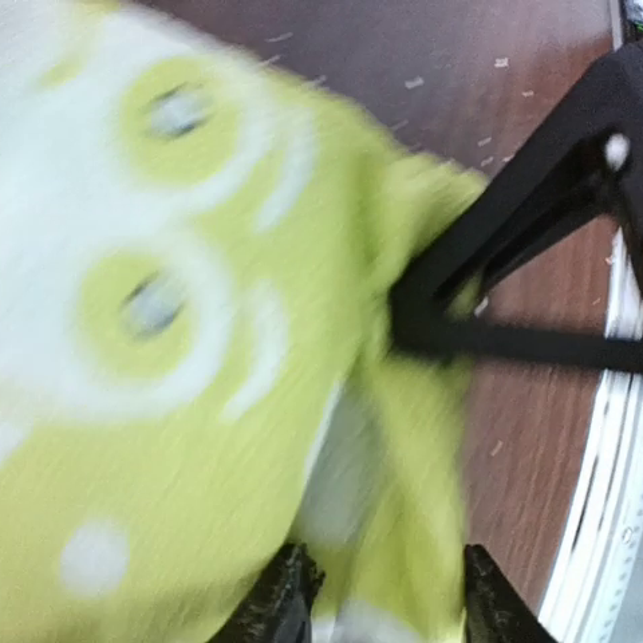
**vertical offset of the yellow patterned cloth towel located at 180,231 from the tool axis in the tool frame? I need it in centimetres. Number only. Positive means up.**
7.3

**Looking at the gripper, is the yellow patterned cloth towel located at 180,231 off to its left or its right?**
left

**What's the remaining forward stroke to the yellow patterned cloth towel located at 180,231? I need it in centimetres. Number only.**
1.3

